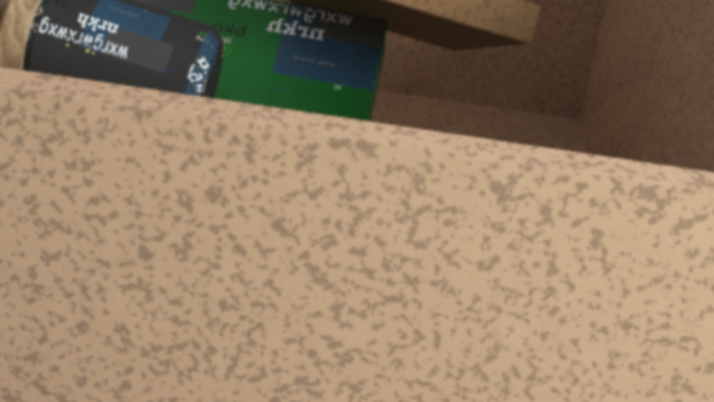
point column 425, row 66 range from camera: 860 mm
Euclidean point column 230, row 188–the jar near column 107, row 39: 310 mm
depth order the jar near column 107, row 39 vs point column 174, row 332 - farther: the jar near column 107, row 39
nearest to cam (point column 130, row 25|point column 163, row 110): point column 163, row 110
